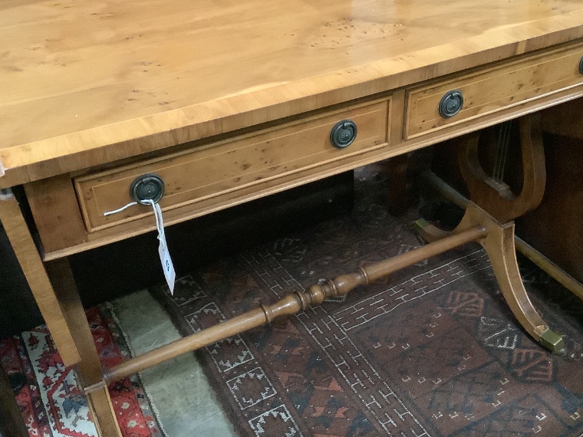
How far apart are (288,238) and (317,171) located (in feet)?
3.49

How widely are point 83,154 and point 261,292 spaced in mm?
1114

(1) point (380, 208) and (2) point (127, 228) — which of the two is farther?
(1) point (380, 208)

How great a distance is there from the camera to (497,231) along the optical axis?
169 cm

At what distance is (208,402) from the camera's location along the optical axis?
1581 mm

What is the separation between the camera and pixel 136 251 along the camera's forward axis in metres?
1.82

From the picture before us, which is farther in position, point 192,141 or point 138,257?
point 138,257

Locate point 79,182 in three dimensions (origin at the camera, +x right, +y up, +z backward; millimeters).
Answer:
(-277, 47, -867)

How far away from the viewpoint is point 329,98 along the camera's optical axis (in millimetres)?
929

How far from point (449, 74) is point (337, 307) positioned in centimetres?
93

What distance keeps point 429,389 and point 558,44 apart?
0.87m

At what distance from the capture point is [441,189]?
2.06m

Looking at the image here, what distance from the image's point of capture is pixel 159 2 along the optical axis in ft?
3.91

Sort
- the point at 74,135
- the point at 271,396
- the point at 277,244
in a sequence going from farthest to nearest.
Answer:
the point at 277,244, the point at 271,396, the point at 74,135

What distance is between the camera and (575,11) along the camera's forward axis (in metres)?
1.11

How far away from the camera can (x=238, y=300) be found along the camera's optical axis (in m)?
1.86

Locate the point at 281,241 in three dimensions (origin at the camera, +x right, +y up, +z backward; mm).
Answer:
(-30, -72, -2076)

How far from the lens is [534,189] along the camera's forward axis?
1.52 m

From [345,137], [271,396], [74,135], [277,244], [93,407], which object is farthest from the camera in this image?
[277,244]

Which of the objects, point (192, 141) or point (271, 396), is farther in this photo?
point (271, 396)

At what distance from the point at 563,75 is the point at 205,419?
108cm

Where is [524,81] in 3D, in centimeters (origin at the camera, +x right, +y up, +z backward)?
(40, 24, -112)

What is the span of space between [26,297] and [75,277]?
0.13 meters
